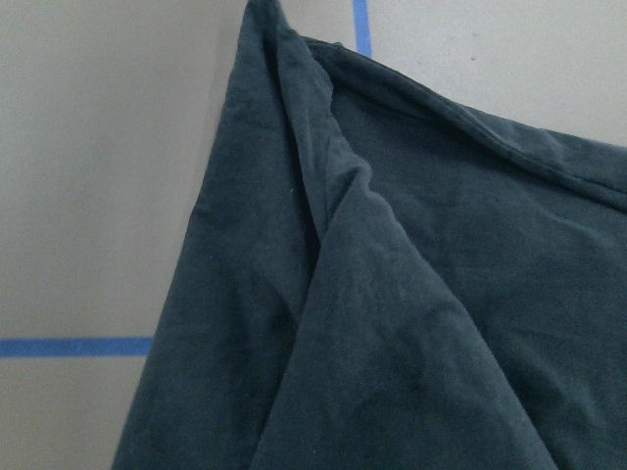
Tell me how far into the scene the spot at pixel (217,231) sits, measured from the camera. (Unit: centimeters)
The spot at pixel (217,231) sits about 23 centimeters away.
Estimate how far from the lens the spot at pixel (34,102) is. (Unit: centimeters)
Maybe 26 centimeters.
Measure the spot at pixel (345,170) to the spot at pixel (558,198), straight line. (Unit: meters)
Straight line: 0.13 meters.
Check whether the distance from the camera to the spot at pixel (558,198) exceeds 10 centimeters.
yes
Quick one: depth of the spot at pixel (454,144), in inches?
The depth is 11 inches.
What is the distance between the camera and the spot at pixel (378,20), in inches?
It's 12 inches away.
